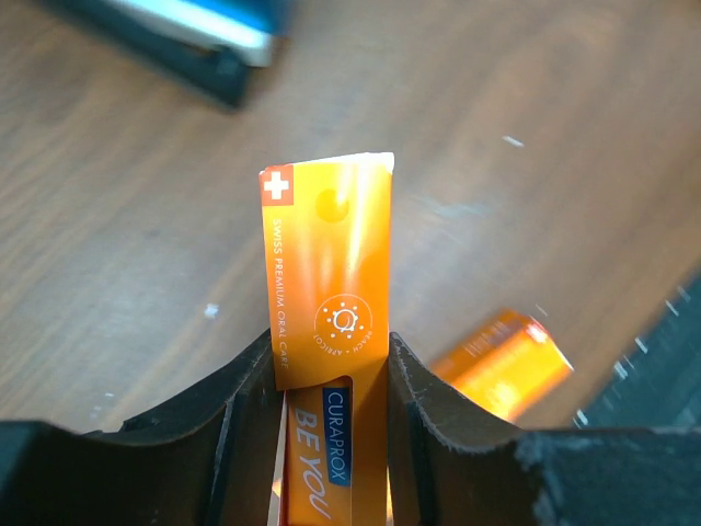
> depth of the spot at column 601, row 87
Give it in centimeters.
~27.9 centimeters
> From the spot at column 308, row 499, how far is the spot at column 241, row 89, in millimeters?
~196 millimeters
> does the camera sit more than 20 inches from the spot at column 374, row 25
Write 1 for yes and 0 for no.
0
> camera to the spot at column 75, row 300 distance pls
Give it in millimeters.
~234 millimeters
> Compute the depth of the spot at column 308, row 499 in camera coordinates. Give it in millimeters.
~134 millimeters
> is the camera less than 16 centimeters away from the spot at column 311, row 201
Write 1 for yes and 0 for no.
1
